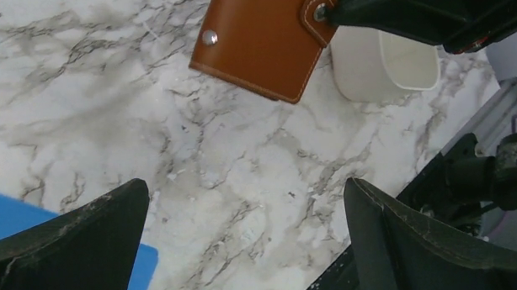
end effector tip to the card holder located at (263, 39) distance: 3 in
